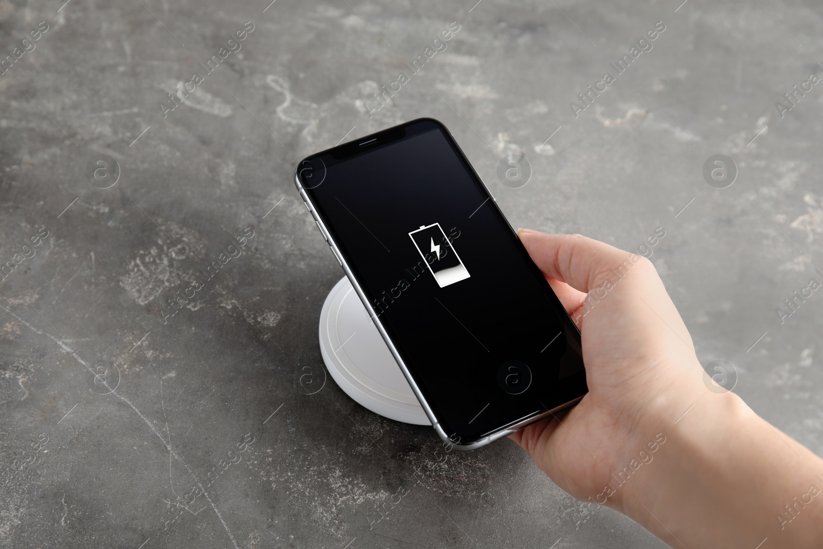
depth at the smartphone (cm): 28.8
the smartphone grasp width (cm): 6.7
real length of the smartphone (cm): 13.6
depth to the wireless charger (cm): 30.8
